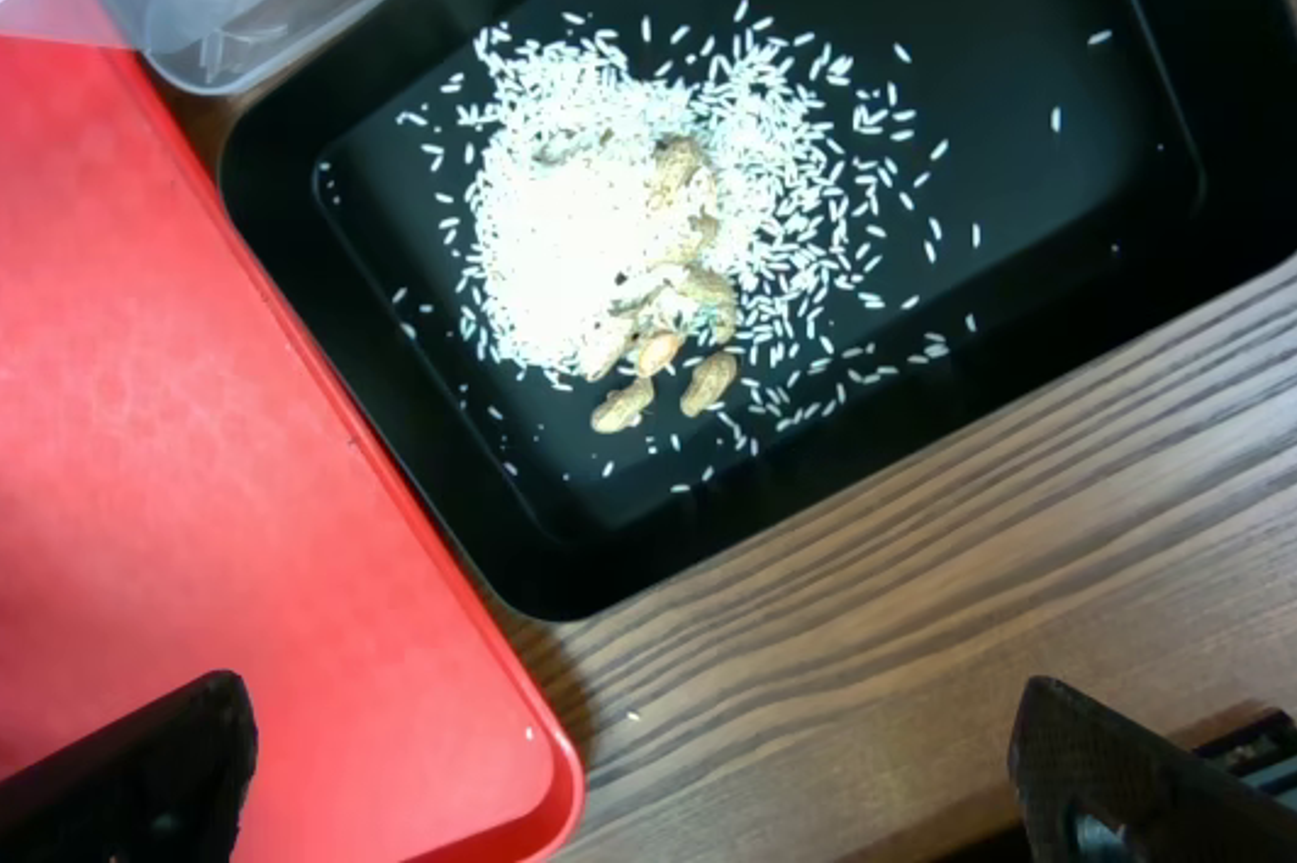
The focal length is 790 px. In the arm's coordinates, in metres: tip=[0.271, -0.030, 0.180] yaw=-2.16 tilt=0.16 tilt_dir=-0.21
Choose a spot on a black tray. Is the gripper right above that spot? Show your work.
Black tray: at (1139, 208)
Spot straight below the gripper: (666, 372)
Error right in the image ≈ 0.148 m
Error up in the image ≈ 0.057 m
Image right, in the arm's axes = (cos(yaw), sin(yaw)) = (cos(-2.16), sin(-2.16)) = (-0.556, -0.831)
Image up, in the arm's axes = (-sin(yaw), cos(yaw)) = (0.831, -0.556)
Move = error right * image right + error up * image up = 0.148 * (-0.556, -0.831) + 0.057 * (0.831, -0.556) = (-0.035, -0.155) m
New position = tip + move = (0.271, -0.030) + (-0.035, -0.155) = (0.236, -0.185) m
Distance to move = sqrt((-0.035)^2 + (-0.155)^2) = 0.159 m
Lined up (within 0.02 m)? 0.159 >= 0.02, so no
